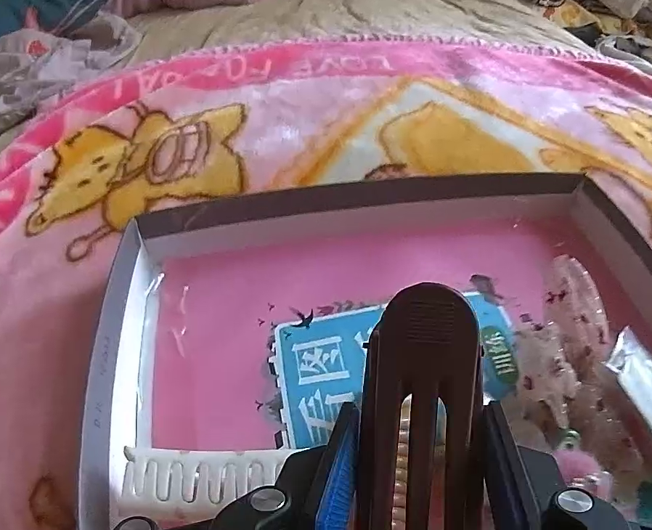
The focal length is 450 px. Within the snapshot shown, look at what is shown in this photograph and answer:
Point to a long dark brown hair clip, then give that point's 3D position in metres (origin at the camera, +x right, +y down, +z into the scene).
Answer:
(415, 499), at (0.019, 0.054, 0.091)

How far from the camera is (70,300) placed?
250 mm

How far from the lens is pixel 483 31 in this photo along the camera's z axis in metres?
0.713

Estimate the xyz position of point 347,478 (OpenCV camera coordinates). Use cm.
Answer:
(0.3, 4.8, 9.3)

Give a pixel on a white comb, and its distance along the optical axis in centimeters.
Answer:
(200,473), 13.9 centimeters

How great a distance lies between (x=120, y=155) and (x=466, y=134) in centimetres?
31.4

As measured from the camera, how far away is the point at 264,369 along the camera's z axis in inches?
8.38

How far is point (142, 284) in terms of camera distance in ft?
0.803

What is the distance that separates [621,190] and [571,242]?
11.3cm

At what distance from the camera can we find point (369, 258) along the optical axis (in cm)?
26.2

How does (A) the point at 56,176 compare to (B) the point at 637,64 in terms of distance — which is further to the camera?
(B) the point at 637,64

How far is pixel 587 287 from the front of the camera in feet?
0.627

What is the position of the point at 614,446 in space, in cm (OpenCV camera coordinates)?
(11.9, 7.6, 14.8)

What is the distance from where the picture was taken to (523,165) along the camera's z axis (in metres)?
0.343

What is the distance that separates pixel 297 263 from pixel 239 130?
0.183 meters

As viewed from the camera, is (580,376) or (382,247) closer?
(580,376)

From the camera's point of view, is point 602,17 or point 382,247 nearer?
point 382,247

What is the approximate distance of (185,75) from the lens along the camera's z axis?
46.8 centimetres

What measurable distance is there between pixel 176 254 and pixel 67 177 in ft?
0.629

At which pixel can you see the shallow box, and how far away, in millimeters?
(640, 273), 225 millimeters
